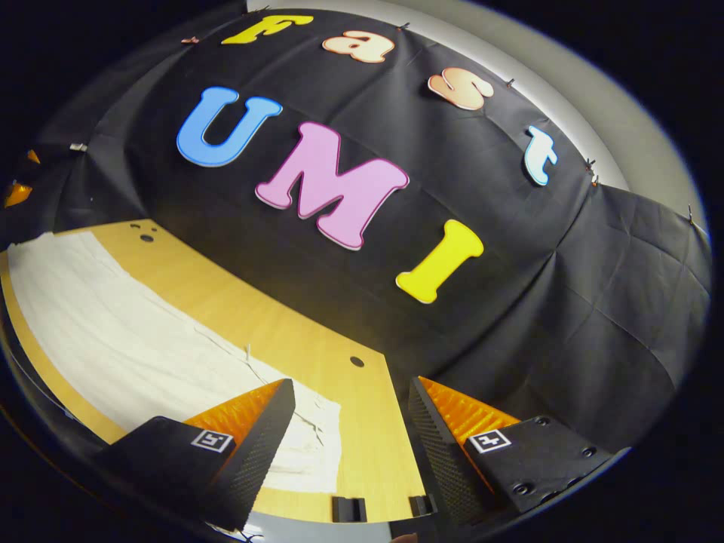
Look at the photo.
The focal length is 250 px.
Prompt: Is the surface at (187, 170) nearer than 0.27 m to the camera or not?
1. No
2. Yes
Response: 1

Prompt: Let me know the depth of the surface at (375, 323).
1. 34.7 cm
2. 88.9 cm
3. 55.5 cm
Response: 2

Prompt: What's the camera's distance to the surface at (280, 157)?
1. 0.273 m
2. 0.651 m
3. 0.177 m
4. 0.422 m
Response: 2

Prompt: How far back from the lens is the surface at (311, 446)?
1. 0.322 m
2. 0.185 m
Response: 1

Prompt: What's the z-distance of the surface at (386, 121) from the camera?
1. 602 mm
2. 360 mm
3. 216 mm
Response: 1

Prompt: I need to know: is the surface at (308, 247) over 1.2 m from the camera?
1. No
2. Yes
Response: 1

